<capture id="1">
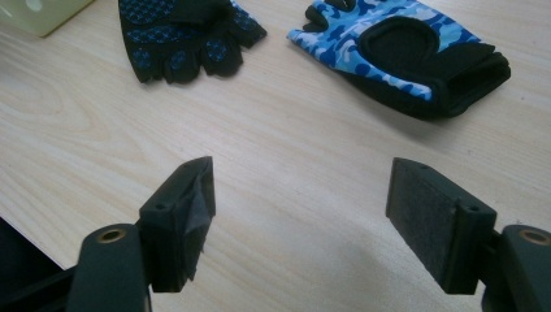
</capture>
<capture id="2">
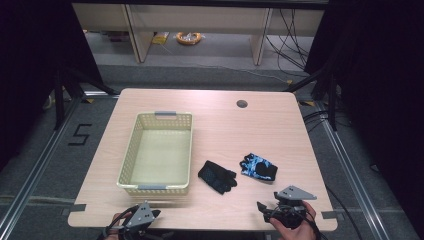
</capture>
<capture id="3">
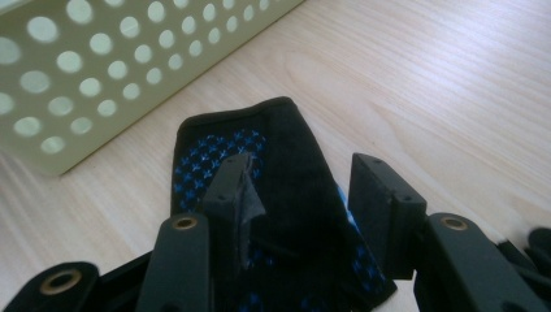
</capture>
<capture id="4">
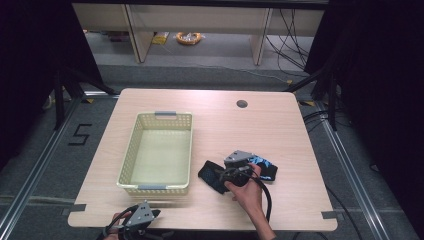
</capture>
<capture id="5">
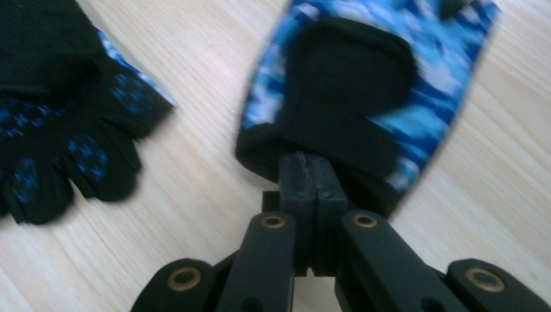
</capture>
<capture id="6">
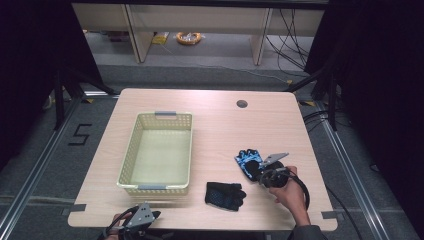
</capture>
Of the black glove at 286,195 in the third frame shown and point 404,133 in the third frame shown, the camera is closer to the black glove at 286,195 in the third frame shown.
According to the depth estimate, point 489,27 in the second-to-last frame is 12.7 cm from the camera.
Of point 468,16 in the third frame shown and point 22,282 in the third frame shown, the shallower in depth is point 22,282 in the third frame shown.
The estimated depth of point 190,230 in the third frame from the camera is 6.5 cm.
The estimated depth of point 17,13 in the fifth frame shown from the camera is 11.4 cm.
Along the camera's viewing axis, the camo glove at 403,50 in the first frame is 16.4 cm out.
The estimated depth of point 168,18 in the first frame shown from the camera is 20.0 cm.
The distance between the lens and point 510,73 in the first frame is 15.5 cm.
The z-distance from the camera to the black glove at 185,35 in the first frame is 19.2 cm.
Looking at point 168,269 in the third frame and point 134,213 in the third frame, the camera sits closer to point 168,269 in the third frame.
